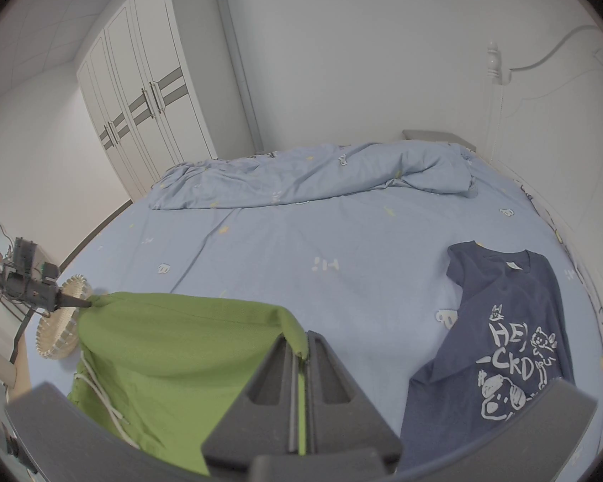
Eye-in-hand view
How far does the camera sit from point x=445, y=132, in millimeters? That's 1013 mm.
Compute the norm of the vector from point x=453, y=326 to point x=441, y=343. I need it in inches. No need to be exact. Around 1 in, point to point.
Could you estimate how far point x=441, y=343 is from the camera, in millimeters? The depth is 194 mm.
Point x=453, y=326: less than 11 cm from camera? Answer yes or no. No.
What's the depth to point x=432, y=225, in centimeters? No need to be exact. Roughly 36 cm.
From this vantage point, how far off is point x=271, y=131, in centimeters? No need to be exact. The depth is 136 cm.
